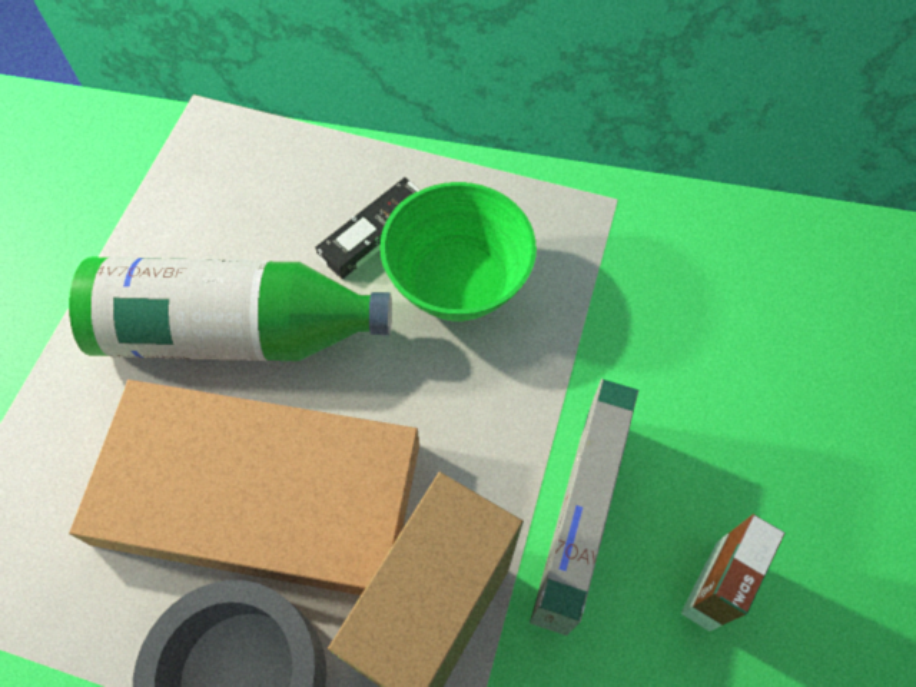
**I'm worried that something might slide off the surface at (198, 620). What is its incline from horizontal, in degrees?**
89

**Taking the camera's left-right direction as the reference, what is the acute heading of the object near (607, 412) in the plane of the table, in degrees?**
72

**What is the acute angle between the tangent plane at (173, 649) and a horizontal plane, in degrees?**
90

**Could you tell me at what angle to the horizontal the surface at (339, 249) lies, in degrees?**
0

